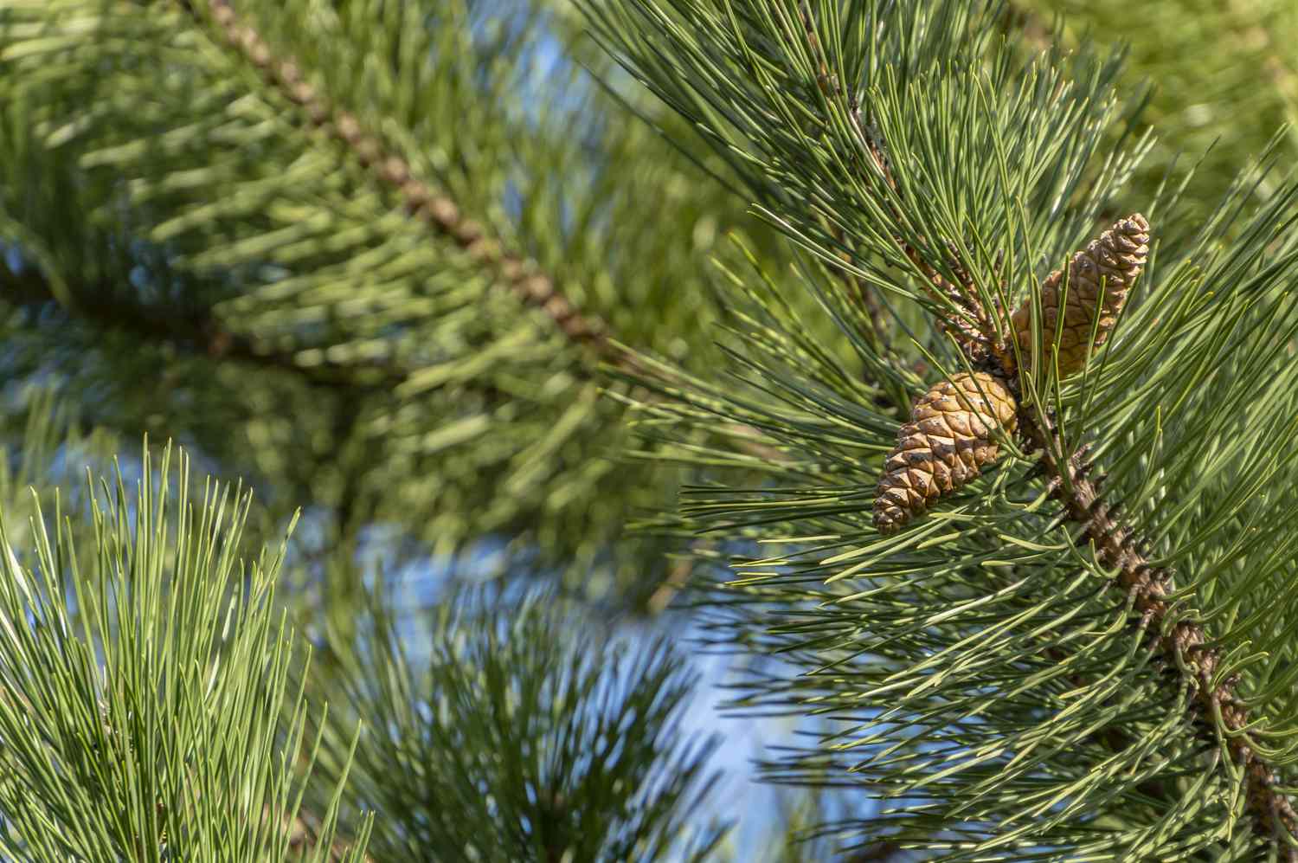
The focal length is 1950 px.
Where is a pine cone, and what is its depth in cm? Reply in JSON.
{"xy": [942, 445], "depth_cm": 61.1}
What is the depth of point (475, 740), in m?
0.813
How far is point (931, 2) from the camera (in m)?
0.667
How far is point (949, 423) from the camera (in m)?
0.611
